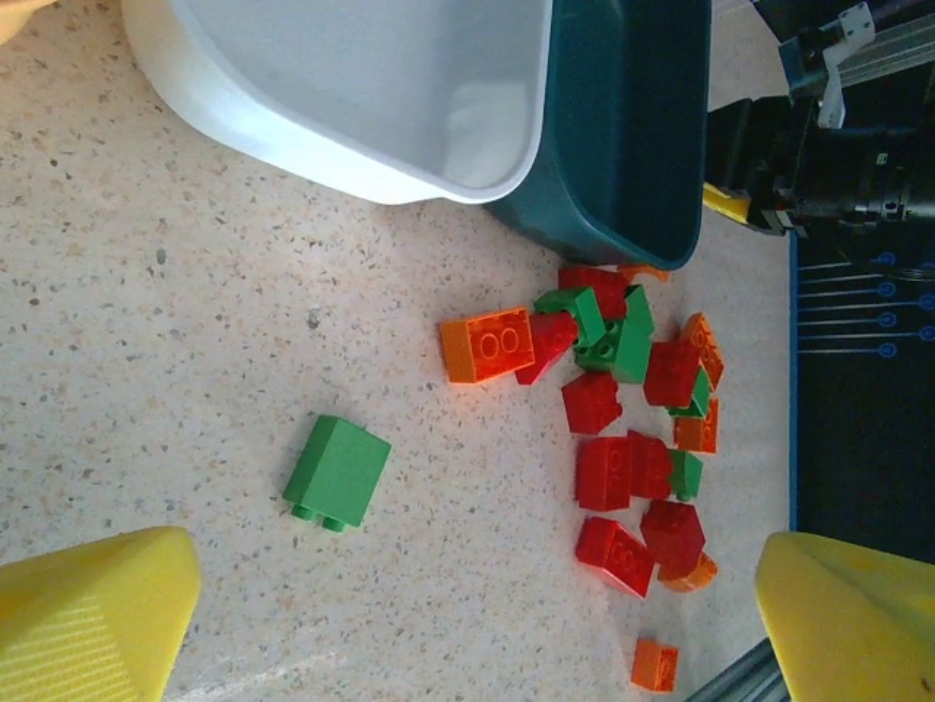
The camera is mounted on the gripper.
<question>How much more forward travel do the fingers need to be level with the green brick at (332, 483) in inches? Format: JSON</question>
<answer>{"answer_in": 4.5}</answer>
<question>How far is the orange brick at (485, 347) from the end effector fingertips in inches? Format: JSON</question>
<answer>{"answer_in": 8.0}</answer>
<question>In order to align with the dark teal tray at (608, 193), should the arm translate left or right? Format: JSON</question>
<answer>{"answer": "right"}</answer>
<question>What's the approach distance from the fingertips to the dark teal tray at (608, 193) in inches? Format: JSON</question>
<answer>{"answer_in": 13.5}</answer>
